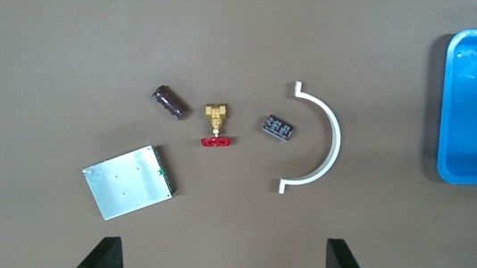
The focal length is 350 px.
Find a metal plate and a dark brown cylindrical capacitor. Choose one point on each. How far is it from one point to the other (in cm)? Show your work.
Metal plate: pixel (130, 181), depth ≈ 59.6 cm
Dark brown cylindrical capacitor: pixel (163, 96), depth ≈ 58.8 cm
Difference in the image plane ≈ 15.8 cm
Depth difference = 59.6 - 58.8 = 0.8 cm
Distance = sqrt(difference in the image plane^2 + depth difference^2) = sqrt(15.8^2 + 0.8^2) = 15.8 cm
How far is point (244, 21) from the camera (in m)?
0.594
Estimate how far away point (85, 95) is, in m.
0.614
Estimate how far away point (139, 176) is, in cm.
59.4
